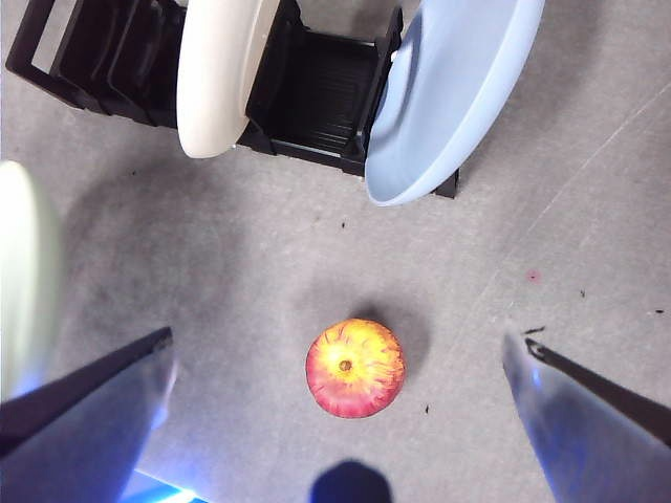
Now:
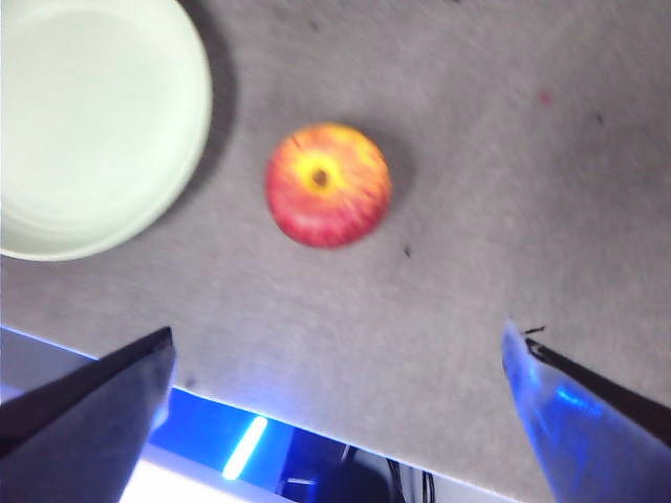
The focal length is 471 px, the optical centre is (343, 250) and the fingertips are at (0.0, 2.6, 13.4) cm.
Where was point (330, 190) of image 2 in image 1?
[352, 376]
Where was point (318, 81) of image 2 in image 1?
[347, 267]
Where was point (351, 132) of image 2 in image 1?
[369, 326]
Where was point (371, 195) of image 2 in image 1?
[384, 381]
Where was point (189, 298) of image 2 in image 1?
[255, 445]
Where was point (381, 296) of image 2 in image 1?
[406, 448]
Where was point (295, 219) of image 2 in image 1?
[327, 399]
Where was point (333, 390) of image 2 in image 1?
out of view
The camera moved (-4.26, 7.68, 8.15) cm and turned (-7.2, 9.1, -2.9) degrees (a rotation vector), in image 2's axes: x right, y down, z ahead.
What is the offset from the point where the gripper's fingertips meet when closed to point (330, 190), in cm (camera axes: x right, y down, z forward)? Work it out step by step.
In image 1: (352, 376)
Lens distortion: small
Without the rotation = (352, 376) rotated by (7.2, -9.1, 2.9) degrees = (273, 314)
Parallax in y = 314 - 190 = 124 px
Pixels from centre = 314 - 250 = 64 px
Depth = (focal length · move down - pixels from centre · move ahead) / parallax = (471 · 7.68 - 64 · 8.15) / 124 = (3617.28 - 521.6) / 124 = 3095.68 / 124 = 25.0 cm
Right of the camera = (x - centre x) · depth / focal length = (330 - 343) · 25.0 / 471 = -0.7 cm
Down from the camera = (y - centre y) · depth / focal length = (190 - 250) · 25.0 / 471 = -3.2 cm
From the fingertips = (right, down, depth) - fingertips = (-0.7, -3.2, 25.0) - (0.0, 2.6, 13.4) = (-0.7, -5.8, 11.6) cm
Would closing now pinch that exact spot? no
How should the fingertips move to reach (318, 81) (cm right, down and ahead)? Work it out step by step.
In image 1: (347, 267)
Lens distortion: small
Without the rotation = (347, 267) rotated by (7.2, -9.1, 2.9) degrees = (272, 206)
Parallax in y = 206 - 81 = 125 px
Pixels from centre = 206 - 250 = -44 px
Depth = (focal length · move down - pixels from centre · move ahead) / parallax = (471 · 7.68 - (-44) · 8.15) / 125 = (3617.28 - (-358.6)) / 125 = 3975.88 / 125 = 31.8 cm
Right of the camera = (x - centre x) · depth / focal length = (318 - 343) · 31.8 / 471 = -1.7 cm
Down from the camera = (y - centre y) · depth / focal length = (81 - 250) · 31.8 / 471 = -11.4 cm
From the fingertips = (right, down, depth) - fingertips = (-1.7, -11.4, 31.8) - (0.0, 2.6, 13.4) = (-1.7, -14.0, 18.4) cm
Would closing now pinch that exact spot? no
